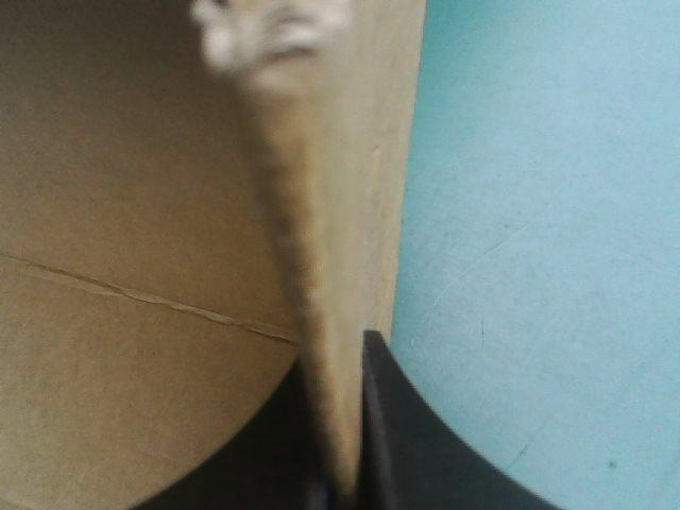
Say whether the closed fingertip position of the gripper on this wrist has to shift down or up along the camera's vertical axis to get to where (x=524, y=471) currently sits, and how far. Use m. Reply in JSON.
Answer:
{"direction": "down", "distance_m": 0.074}

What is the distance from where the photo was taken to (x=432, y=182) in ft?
0.92

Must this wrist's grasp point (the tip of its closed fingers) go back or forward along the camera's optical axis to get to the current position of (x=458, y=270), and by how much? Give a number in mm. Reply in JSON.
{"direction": "forward", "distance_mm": 141}

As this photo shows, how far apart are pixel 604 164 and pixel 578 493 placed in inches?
6.22

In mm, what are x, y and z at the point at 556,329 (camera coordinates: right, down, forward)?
(103, 47, 249)

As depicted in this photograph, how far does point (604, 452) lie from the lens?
0.760ft

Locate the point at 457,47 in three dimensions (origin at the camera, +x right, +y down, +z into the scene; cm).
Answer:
(6.9, -10.6, 30.6)

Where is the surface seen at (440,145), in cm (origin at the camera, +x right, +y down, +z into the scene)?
(5.5, -4.6, 28.6)

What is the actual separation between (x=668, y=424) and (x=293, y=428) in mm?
223

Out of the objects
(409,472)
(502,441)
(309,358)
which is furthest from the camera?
(502,441)

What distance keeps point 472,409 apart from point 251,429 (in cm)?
18.7

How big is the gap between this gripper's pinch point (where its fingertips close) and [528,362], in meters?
0.15

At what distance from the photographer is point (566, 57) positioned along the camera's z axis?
296 millimetres

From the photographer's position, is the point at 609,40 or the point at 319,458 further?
the point at 609,40

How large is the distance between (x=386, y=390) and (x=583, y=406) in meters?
0.19

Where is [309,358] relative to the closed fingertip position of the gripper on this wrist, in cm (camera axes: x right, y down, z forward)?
(-0.7, -0.8, -2.1)

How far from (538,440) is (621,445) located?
3.5cm

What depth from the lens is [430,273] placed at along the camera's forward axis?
26.4 centimetres

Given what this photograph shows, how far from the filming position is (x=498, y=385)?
0.802 ft

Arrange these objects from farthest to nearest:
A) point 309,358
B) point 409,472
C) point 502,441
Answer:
1. point 502,441
2. point 309,358
3. point 409,472

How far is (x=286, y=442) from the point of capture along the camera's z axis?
75mm

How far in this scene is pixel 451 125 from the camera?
289 millimetres

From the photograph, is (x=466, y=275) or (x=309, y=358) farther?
(x=466, y=275)

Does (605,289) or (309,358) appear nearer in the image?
(309,358)

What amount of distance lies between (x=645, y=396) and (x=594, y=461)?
3.7 cm

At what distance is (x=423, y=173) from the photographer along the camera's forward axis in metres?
0.28

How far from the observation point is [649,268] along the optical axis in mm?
254
